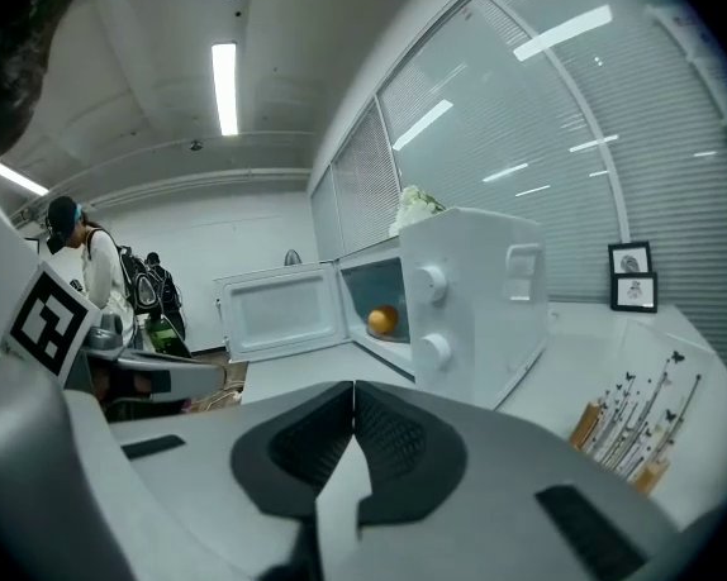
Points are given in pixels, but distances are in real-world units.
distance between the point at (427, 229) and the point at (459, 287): 0.07 metres
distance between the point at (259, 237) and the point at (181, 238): 1.30 metres
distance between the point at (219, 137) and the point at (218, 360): 3.10 metres
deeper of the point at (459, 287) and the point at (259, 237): The point at (259, 237)
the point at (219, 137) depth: 1.74 metres
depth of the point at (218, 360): 2.21 metres
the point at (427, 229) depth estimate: 0.19 metres
